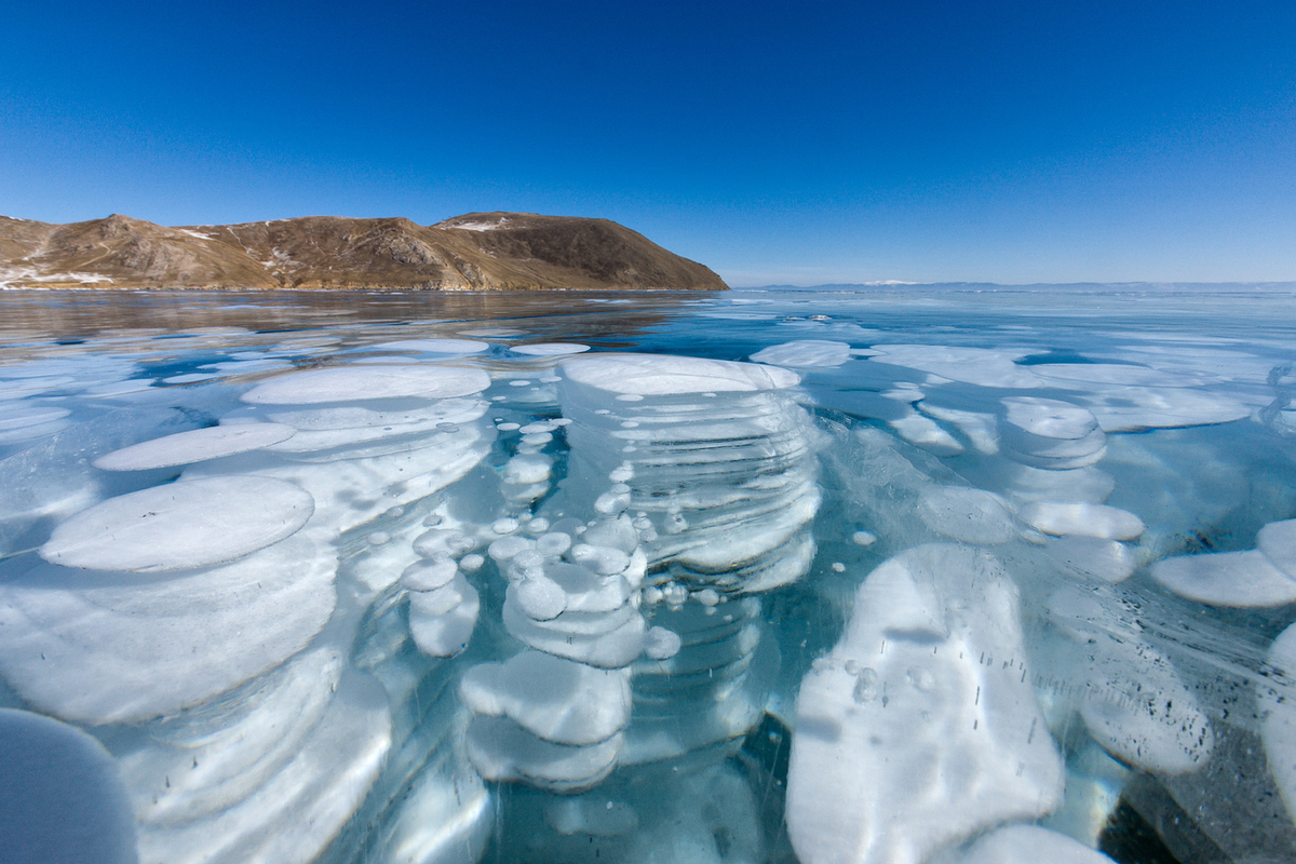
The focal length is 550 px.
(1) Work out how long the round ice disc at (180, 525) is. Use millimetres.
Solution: The true length of the round ice disc at (180, 525), not its pixel size, is 362 mm.
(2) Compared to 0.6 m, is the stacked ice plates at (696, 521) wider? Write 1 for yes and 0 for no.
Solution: 0
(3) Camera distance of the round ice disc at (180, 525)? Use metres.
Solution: The round ice disc at (180, 525) has a depth from the camera of 0.721 m.
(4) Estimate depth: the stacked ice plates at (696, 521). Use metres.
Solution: In camera coordinates, the stacked ice plates at (696, 521) has a depth of 0.918 m.
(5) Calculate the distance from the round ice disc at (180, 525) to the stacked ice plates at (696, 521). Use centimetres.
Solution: In the real scene, the round ice disc at (180, 525) and the stacked ice plates at (696, 521) are separated by 71.7 cm, point to point.
